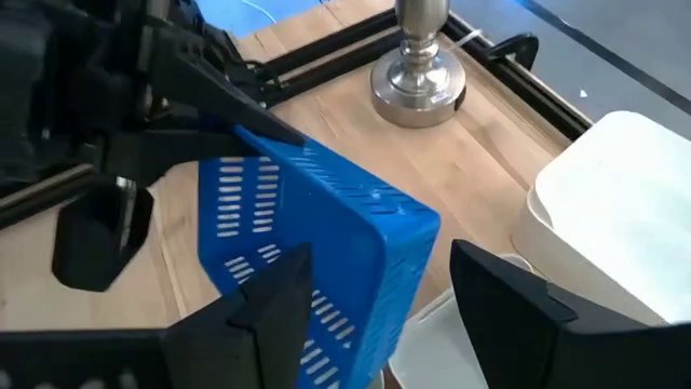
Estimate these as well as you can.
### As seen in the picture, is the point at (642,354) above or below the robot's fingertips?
below

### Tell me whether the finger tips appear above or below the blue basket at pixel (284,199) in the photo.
below

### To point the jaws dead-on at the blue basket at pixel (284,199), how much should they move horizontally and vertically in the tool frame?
5.2 cm to the left, 2.4 cm down

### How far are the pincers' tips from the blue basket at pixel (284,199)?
roughly 12.5 cm

